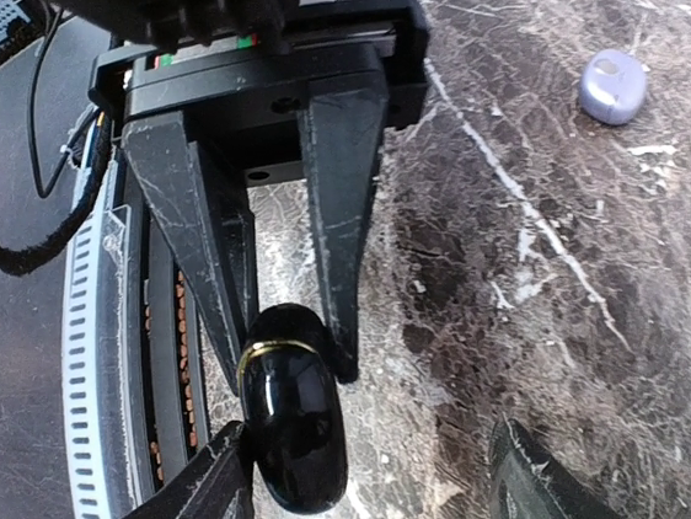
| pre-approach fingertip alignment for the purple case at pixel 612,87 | Right 15.9 cm, then up 7.0 cm. |
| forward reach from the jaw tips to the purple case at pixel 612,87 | 19.2 cm. |
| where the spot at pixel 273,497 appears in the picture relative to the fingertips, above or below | Below. |
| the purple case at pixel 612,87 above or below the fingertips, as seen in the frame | Above. |
